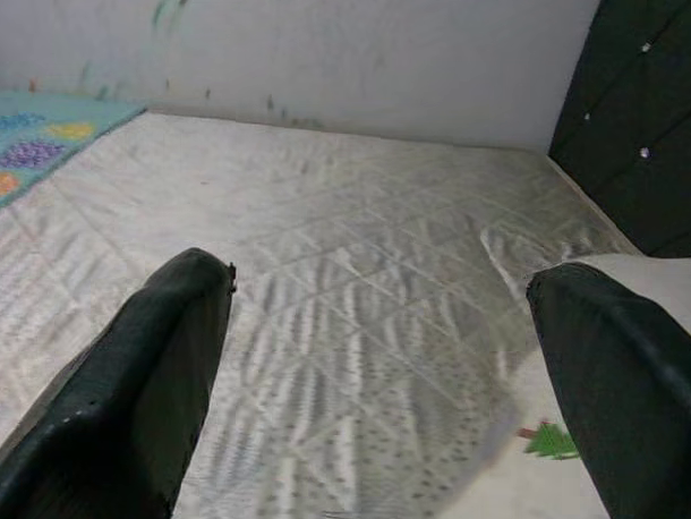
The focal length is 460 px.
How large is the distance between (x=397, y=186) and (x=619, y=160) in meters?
0.48

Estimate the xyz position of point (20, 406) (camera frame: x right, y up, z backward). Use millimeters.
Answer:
(-352, -159, -501)

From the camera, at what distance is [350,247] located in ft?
2.71

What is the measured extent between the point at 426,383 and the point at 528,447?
19.8 centimetres

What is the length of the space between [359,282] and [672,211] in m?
0.60

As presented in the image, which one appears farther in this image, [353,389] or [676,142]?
[676,142]

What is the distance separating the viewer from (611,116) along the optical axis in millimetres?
1041

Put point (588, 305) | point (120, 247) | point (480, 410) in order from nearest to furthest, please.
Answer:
1. point (588, 305)
2. point (480, 410)
3. point (120, 247)

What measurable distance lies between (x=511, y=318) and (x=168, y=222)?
2.004 ft

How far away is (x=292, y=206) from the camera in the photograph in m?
0.93

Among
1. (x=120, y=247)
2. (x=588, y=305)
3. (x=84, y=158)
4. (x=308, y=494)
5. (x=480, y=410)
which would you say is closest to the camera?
(x=588, y=305)

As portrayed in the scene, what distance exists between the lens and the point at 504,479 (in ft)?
1.25

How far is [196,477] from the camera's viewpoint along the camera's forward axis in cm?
45.5

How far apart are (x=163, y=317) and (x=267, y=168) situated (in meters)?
1.03

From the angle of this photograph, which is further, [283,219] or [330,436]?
[283,219]

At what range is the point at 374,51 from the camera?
4.015 ft

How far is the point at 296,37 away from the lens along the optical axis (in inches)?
47.97

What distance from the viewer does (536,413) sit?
1.399 feet

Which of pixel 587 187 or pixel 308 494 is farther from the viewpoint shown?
pixel 587 187

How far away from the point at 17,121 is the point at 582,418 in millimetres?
1394

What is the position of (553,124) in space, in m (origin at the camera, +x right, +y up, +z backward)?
(0.585, 0.381, -1.290)

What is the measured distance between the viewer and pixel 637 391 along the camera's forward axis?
68 millimetres

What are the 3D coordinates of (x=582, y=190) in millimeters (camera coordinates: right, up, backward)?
(579, 167, -1119)
